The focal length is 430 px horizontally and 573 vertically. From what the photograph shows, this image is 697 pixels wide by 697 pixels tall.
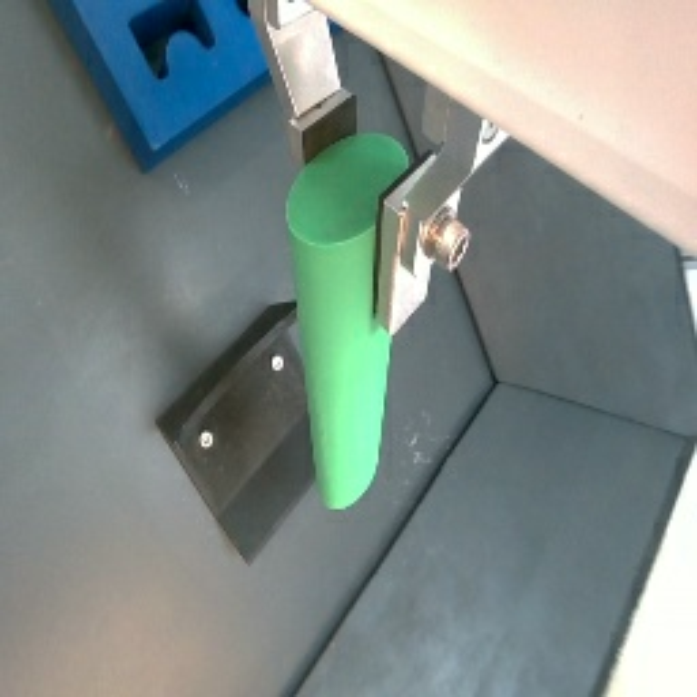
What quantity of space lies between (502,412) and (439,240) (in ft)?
1.449

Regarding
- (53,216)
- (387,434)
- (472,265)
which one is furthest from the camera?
(472,265)

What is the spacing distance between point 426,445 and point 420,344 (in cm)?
8.5

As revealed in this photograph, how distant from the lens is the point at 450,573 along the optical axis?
1.405 feet

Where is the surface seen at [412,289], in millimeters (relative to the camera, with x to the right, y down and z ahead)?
(22, -13, 128)

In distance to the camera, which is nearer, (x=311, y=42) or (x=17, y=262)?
(x=311, y=42)

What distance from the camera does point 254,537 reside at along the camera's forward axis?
1.097ft

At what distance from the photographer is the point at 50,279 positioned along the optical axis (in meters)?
0.289

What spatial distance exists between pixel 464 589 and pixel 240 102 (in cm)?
39.8

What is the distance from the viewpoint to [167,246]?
0.329m

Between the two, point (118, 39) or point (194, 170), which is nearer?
point (118, 39)

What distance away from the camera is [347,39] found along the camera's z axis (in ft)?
1.359

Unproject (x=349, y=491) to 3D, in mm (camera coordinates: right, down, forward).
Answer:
(5, 56, 221)

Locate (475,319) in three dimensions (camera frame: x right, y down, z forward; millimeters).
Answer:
(162, -26, 511)

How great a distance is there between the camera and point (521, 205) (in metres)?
0.451

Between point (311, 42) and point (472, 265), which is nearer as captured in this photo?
point (311, 42)

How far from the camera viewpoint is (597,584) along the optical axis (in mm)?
428

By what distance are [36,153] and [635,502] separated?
60.5cm

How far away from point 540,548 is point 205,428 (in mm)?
351

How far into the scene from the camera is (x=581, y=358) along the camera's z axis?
1.621 feet

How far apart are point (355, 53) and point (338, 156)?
0.334 metres

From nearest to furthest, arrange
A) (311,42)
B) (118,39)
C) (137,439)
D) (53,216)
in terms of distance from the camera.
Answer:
(311,42) < (118,39) < (53,216) < (137,439)

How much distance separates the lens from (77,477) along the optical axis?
0.978ft
